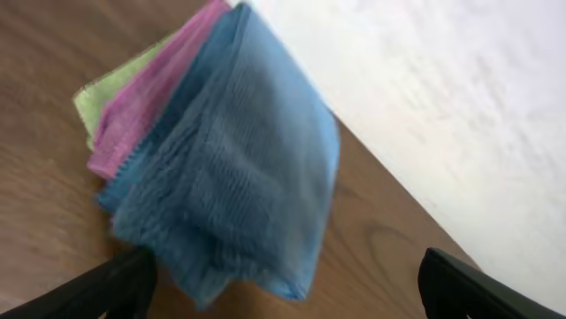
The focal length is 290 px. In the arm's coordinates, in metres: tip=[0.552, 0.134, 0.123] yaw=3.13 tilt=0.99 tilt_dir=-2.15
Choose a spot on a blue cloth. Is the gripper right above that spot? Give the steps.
Blue cloth: pixel (217, 195)
Where the gripper would land: (211, 259)
Error right in the picture ~ -0.005 m (as if seen from straight overhead; perspective puts the point's pixel right of the landing spot)
Error up in the picture ~ 0.028 m
Picture right, in the arm's axes = (cos(yaw), sin(yaw)) = (cos(3.13), sin(3.13)) = (-1.000, 0.012)
Picture up, in the arm's axes = (-sin(yaw), cos(yaw)) = (-0.012, -1.000)
Move = error right * picture right + error up * picture up = -0.005 * (-1.000, 0.012) + 0.028 * (-0.012, -1.000) = (0.005, -0.028) m
Goal = tip + move = (0.552, 0.134) + (0.005, -0.028) = (0.557, 0.106) m
Length of the move = sqrt(0.005**2 + (-0.028)**2) = 0.028 m
Lined up (within 0.02 m)? 0.028 >= 0.02, so no
